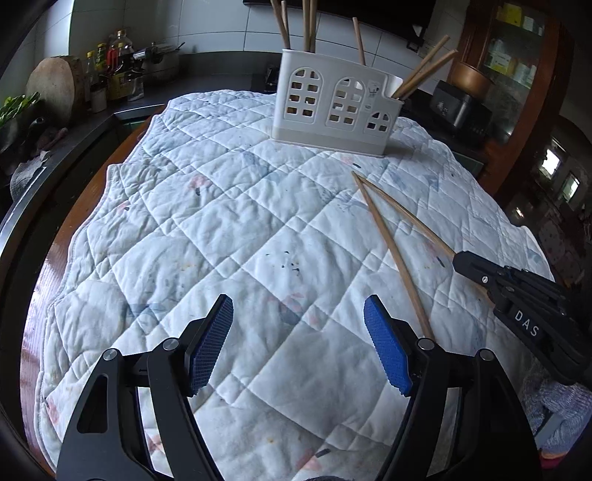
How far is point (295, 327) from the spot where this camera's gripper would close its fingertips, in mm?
33

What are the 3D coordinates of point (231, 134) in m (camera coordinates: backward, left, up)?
(-0.324, 0.106, 0.165)

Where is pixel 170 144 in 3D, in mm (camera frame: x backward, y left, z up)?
(-287, 197, 144)

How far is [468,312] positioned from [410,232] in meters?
0.114

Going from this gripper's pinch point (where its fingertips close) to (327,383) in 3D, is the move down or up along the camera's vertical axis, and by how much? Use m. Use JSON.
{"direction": "down", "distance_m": 0.058}

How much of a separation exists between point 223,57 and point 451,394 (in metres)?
1.262

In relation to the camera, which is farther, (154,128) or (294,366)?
(154,128)

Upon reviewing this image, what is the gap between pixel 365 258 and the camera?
20.3cm

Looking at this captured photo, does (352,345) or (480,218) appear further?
(480,218)

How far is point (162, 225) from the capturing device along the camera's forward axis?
0.189 metres

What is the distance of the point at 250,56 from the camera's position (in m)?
0.797

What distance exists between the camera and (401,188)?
300mm

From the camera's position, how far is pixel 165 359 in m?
0.061

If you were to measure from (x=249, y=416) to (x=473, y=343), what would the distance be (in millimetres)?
200

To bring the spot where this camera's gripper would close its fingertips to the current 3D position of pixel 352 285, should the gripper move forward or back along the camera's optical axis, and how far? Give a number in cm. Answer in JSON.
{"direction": "forward", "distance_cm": 5.0}

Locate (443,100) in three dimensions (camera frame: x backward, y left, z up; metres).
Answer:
(-0.780, -0.690, 0.663)

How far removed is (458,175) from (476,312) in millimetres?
366

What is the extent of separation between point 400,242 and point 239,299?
0.554 feet

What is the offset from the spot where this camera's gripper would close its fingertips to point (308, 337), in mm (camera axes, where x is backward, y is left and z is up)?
(-16, -6, -33)

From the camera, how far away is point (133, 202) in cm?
20.2

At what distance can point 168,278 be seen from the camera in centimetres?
15.5

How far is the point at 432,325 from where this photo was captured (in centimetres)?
16.4

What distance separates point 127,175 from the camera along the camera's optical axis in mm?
217

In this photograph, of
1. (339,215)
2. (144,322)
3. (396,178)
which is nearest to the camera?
(144,322)

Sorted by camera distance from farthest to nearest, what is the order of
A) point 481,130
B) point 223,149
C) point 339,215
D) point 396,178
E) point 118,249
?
point 481,130 > point 396,178 > point 223,149 > point 339,215 > point 118,249

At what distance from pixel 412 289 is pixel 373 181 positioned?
170mm

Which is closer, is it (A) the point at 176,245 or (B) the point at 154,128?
(A) the point at 176,245
